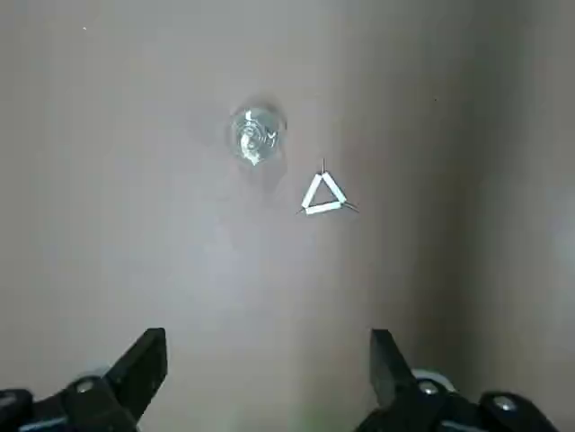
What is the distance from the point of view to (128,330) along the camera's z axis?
2.014 feet

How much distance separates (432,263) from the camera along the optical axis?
0.58 m

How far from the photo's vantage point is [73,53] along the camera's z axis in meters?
0.52

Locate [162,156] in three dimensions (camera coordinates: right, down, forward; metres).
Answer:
(-0.201, -0.103, 0.550)

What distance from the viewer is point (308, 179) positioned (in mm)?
555

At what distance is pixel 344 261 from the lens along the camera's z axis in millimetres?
581

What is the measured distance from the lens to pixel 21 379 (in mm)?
637

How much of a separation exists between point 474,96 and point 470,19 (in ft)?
0.36

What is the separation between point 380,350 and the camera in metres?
0.12

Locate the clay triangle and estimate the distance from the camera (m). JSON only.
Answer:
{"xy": [321, 194], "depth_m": 0.559}

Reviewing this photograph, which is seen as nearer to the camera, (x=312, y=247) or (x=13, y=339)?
(x=312, y=247)

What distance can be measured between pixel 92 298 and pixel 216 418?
0.32 m

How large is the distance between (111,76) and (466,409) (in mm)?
601

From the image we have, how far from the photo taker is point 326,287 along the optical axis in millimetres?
591

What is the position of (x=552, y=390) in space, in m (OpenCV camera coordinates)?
(0.477, 0.306, 0.626)

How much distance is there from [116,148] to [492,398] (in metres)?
0.58

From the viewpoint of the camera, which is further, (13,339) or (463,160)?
(13,339)
